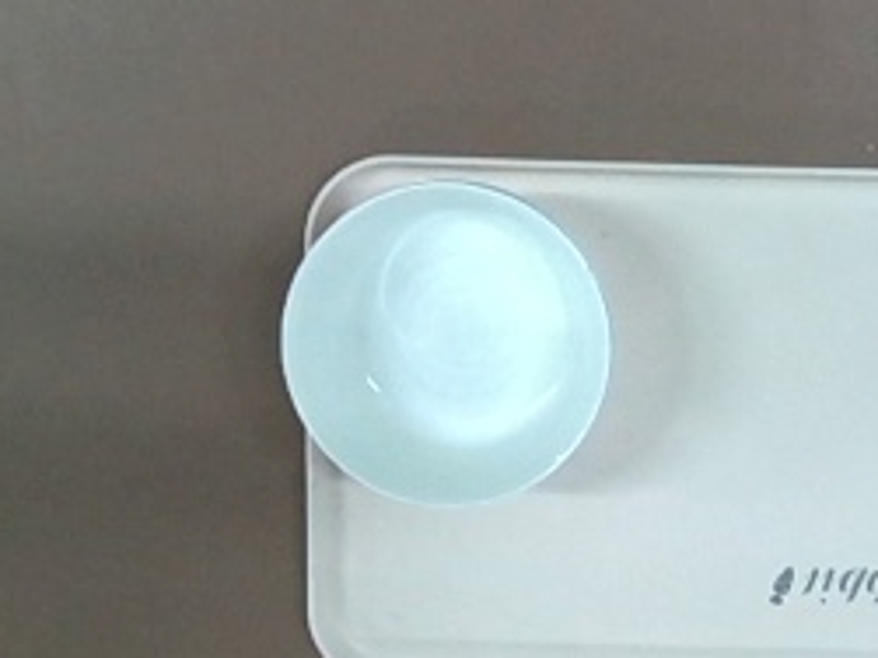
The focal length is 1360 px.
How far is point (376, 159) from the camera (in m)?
0.54
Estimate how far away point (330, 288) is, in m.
0.50
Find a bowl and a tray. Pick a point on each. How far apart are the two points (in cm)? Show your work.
Bowl: at (445, 344), depth ~ 53.1 cm
Tray: at (806, 505), depth ~ 55.5 cm
Difference across the image ~ 15.9 cm
Depth difference = 55.5 - 53.1 = 2.4 cm
Straight-line distance = sqrt(difference across the image**2 + depth difference**2) = sqrt(15.9**2 + 2.4**2) = 16.1 cm
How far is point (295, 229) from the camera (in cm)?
54.1
